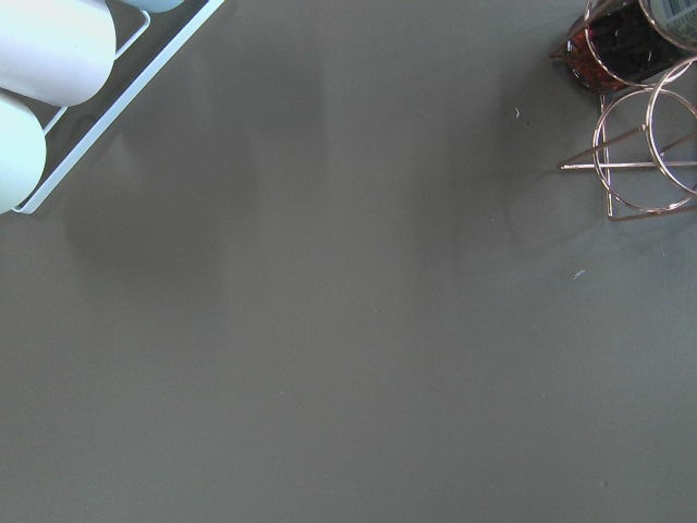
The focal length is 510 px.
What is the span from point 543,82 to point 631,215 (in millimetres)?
130

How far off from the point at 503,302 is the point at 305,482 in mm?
211

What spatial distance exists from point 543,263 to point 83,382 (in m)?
0.37

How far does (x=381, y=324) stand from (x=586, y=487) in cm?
21.4

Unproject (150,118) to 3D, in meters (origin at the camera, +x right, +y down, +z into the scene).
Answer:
(-0.153, -0.113, 0.392)

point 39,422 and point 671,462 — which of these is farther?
point 671,462

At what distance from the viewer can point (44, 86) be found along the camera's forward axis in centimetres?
28.8

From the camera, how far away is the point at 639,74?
356mm

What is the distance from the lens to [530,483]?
0.41 metres

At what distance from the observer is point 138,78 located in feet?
1.25

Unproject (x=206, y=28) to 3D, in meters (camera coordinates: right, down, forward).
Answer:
(-0.111, -0.184, 0.395)

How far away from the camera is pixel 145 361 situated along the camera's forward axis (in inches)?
15.32

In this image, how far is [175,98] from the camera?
1.289ft

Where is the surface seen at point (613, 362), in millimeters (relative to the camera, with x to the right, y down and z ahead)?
(216, 80, 412)

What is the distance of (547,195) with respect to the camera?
411mm

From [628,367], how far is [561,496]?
0.12 m

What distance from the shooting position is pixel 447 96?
0.41 meters

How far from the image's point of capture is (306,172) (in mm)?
398

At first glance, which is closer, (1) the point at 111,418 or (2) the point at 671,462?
(1) the point at 111,418

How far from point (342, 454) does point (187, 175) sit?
0.816 feet
